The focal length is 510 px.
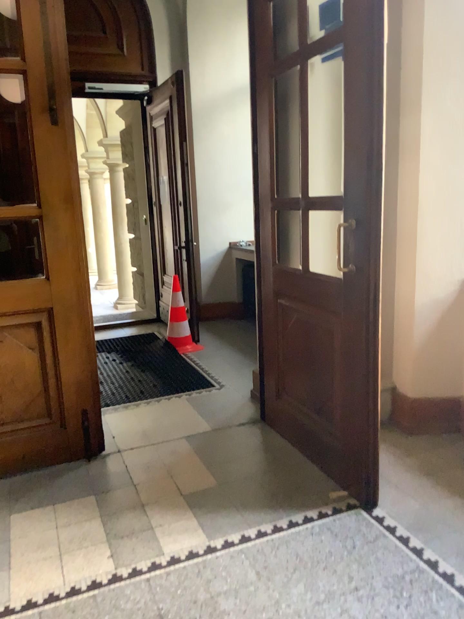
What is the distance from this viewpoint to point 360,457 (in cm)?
246

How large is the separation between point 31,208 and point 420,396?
2.50 meters

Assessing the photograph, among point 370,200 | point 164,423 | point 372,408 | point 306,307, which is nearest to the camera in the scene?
point 370,200

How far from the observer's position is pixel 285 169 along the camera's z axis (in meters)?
2.92

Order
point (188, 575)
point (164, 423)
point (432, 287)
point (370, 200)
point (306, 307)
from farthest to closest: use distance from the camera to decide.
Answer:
point (164, 423), point (432, 287), point (306, 307), point (370, 200), point (188, 575)

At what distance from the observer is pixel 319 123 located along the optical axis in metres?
2.92

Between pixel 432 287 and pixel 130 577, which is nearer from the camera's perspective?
pixel 130 577

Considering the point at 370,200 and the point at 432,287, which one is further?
the point at 432,287

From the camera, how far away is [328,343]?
2564mm

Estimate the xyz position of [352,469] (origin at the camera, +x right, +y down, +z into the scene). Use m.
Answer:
(0.60, 0.81, 2.51)

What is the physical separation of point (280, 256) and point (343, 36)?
4.14ft

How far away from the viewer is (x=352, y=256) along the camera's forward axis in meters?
2.29

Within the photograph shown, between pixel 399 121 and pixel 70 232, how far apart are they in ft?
6.43

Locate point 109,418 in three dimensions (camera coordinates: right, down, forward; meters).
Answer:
(-0.84, 0.80, 3.53)

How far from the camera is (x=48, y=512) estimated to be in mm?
2457

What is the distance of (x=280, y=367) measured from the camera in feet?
10.3

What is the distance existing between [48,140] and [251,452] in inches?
79.7

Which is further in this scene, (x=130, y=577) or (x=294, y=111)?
(x=294, y=111)

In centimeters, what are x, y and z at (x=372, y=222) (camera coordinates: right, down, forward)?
(59, -34, 216)

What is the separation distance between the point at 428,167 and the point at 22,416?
104 inches

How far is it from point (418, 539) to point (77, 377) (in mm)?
1900

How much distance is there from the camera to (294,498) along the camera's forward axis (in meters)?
2.49

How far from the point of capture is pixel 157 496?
2.56m
